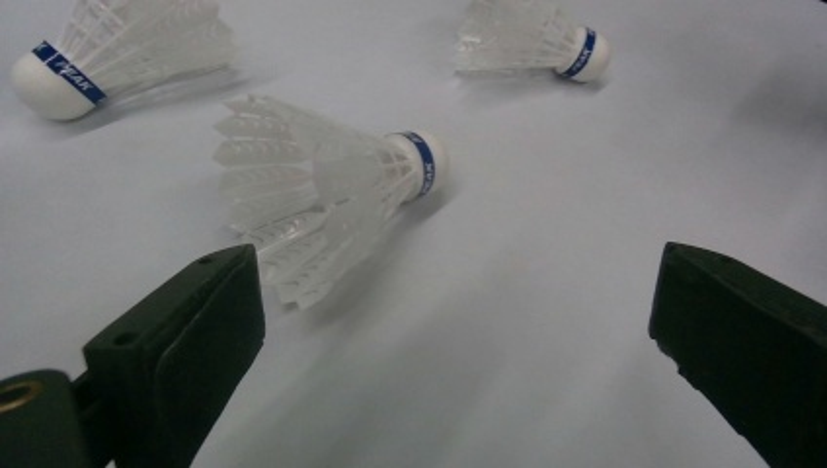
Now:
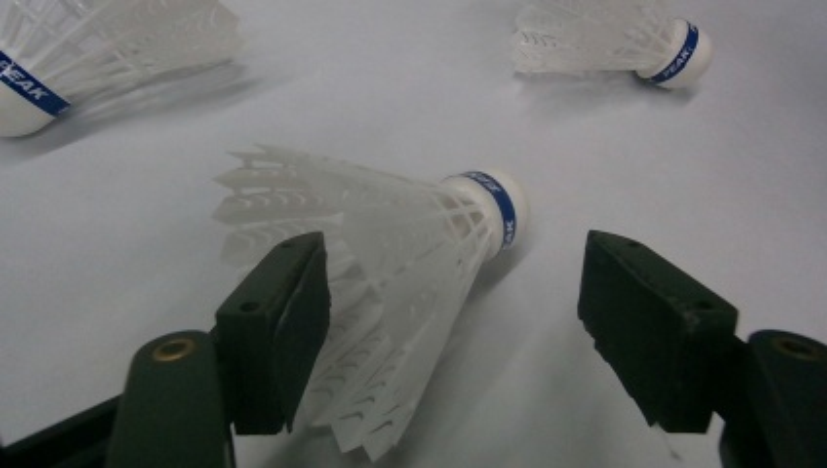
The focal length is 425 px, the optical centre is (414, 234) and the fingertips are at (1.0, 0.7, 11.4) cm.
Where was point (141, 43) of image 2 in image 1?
[160, 50]
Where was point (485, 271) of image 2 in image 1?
[418, 211]
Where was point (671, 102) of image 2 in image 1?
[584, 92]
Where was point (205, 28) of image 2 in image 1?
[208, 38]
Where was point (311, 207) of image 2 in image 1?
[284, 155]
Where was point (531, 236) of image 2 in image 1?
[455, 187]
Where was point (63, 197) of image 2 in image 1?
[101, 161]
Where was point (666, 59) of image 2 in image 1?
[572, 57]
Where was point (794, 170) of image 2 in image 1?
[681, 142]
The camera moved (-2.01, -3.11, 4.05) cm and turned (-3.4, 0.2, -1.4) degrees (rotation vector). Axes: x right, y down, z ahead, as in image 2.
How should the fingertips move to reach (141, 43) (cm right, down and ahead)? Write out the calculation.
In image 1: (160, 50)
Lens distortion: small
With the camera's turn undone = (160, 50) rotated by (3.4, -0.2, 1.4) degrees = (156, 12)
Shift in y = 12 − 43 = -31 px
Pixels from centre = 12 − 234 = -222 px
Depth = (focal length × move down − pixels from centre × move ahead) ÷ shift = (425 × (-3.11) − (-222) × 4.05) ÷ (-31) = (-1321.75 − (-899.1)) ÷ (-31) = -422.65 ÷ (-31) = 13.6 cm
Right of the camera = (x − centre x) × depth ÷ focal length = (141 − 414) × 13.6 ÷ 425 = -8.7 cm
Down from the camera = (y − centre y) × depth ÷ focal length = (43 − 234) × 13.6 ÷ 425 = -6.1 cm
Offset = (right, down, depth) − fingertips = (-8.7, -6.1, 13.6) − (1.0, 0.7, 11.4) = (-9.7, -6.8, 2.2) cm
Would the fingertips close on that exact spot? no
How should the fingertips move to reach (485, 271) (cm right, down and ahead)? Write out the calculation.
In image 1: (418, 211)
Lens distortion: small
With the camera's turn undone = (418, 211) rotated by (3.4, -0.2, 1.4) degrees = (417, 186)
Shift in y = 186 − 271 = -85 px
Pixels from centre = 186 − 234 = -48 px
Depth = (focal length × move down − pixels from centre × move ahead) ÷ shift = (425 × (-3.11) − (-48) × 4.05) ÷ (-85) = (-1321.75 − (-194.4)) ÷ (-85) = -1127.35 ÷ (-85) = 13.3 cm
Right of the camera = (x − centre x) × depth ÷ focal length = (485 − 414) × 13.3 ÷ 425 = 2.2 cm
Down from the camera = (y − centre y) × depth ÷ focal length = (271 − 234) × 13.3 ÷ 425 = 1.2 cm
Offset = (right, down, depth) − fingertips = (2.2, 1.2, 13.3) − (1.0, 0.7, 11.4) = (1.2, 0.5, 1.9) cm
Would the fingertips close on that exact spot? no
